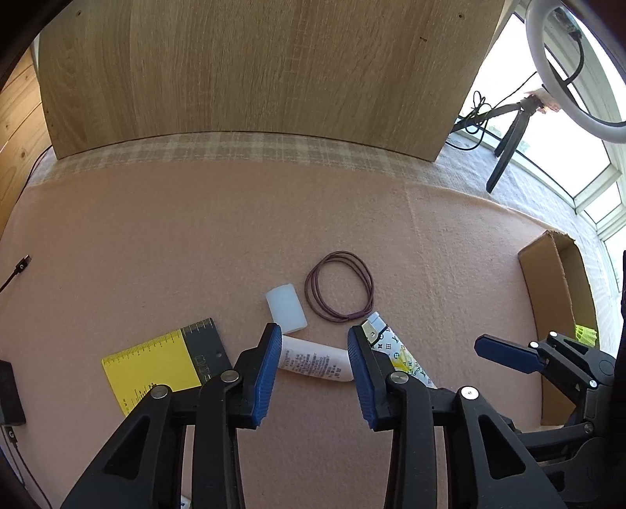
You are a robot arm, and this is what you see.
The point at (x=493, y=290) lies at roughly 21.1 cm from the camera.
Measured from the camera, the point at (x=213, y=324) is 14.6 cm away.
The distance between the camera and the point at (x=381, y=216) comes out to 21.4 cm.
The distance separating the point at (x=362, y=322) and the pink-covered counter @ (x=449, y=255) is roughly 12.3 cm.
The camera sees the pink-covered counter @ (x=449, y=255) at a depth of 21.5 cm.
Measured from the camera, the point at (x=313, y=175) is 21.8 cm away.
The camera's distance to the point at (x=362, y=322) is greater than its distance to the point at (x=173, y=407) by 10.7 cm.
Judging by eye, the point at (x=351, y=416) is 14.0 cm from the camera.
